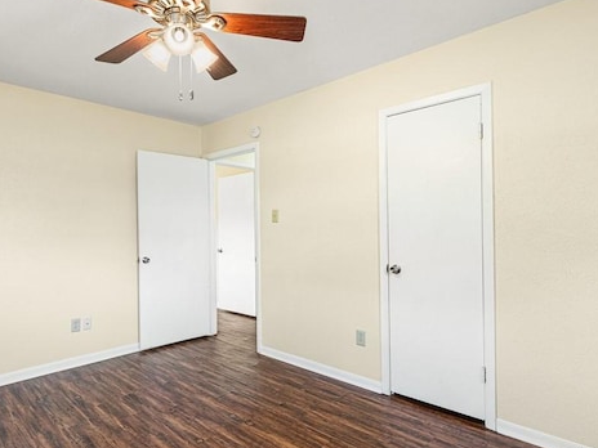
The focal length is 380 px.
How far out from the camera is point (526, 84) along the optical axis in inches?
94.1

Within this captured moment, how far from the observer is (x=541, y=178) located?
2.32m

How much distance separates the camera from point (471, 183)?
2.57 m

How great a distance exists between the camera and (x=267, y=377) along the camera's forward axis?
3.13 m

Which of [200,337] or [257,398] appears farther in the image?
[200,337]

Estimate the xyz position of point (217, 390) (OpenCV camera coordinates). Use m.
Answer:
(-0.65, 1.30, 2.83)

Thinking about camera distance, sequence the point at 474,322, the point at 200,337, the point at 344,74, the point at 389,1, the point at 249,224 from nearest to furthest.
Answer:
the point at 389,1 < the point at 474,322 < the point at 344,74 < the point at 200,337 < the point at 249,224

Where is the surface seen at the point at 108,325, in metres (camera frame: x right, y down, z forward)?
(-1.88, 1.00, 3.49)

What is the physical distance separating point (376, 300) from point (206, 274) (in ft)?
6.99

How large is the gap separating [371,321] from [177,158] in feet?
8.67

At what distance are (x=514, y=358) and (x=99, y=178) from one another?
3.62 meters

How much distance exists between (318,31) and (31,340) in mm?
3310

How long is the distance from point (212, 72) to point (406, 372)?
2.44 metres

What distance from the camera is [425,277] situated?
274 centimetres

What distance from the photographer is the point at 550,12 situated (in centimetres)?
231

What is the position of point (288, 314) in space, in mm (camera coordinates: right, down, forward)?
(-120, 860, 3535)

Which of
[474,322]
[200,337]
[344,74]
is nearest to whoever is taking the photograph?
[474,322]

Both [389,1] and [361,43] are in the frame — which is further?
[361,43]

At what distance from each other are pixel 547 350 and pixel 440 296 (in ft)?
2.08

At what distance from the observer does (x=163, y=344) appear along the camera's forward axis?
3866mm

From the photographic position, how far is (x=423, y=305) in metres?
2.75

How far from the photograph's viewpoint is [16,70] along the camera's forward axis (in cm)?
265

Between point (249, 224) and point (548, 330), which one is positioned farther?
point (249, 224)
